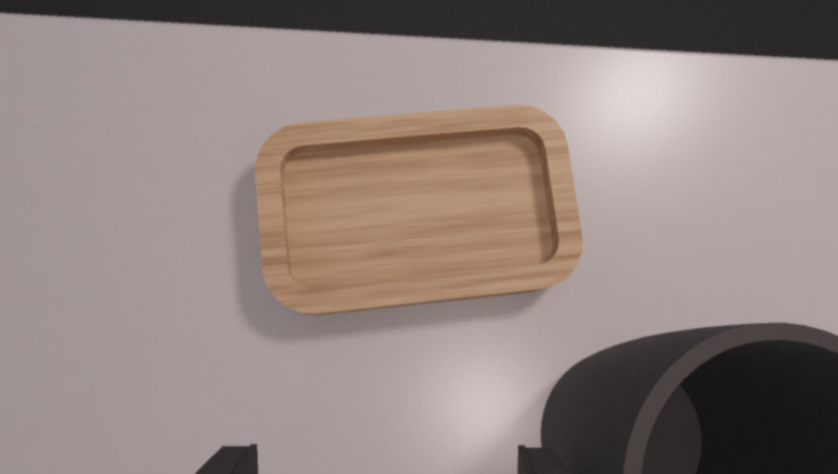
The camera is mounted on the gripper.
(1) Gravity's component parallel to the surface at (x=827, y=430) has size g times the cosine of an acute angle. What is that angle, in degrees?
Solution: 2°
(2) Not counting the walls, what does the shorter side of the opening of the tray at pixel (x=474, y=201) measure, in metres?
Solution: 0.050 metres
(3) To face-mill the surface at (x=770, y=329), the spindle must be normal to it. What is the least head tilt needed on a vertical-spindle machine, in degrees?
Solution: 0°
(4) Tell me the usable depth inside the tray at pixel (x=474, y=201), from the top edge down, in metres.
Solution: 0.008 metres
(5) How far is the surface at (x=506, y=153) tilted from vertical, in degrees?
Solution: 90°
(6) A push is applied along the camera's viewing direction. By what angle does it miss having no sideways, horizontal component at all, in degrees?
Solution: 10°
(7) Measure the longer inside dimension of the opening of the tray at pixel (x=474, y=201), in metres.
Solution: 0.093 metres
